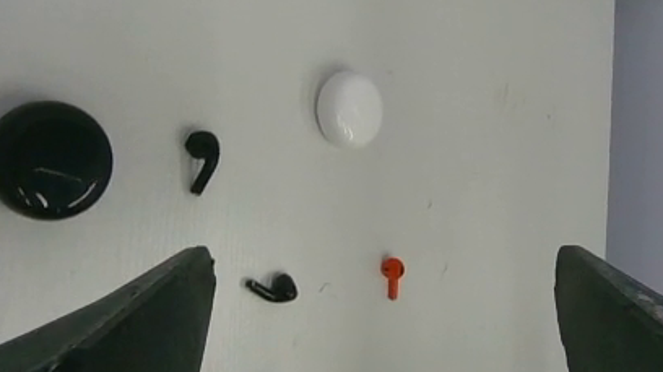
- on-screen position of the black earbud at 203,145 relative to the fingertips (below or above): above
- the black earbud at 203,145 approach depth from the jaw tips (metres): 0.138
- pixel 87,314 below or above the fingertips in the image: below
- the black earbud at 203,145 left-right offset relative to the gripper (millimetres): 92 to the left
